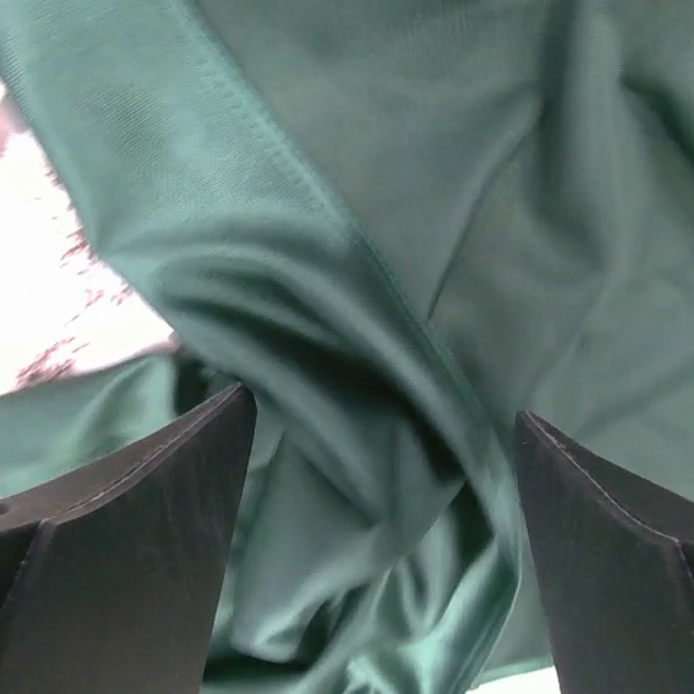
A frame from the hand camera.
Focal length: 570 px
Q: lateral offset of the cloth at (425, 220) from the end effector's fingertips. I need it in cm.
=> 1.4 right
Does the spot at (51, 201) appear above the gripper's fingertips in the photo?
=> yes
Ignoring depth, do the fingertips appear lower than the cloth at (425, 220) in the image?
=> yes
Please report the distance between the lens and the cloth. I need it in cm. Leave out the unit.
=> 17.7
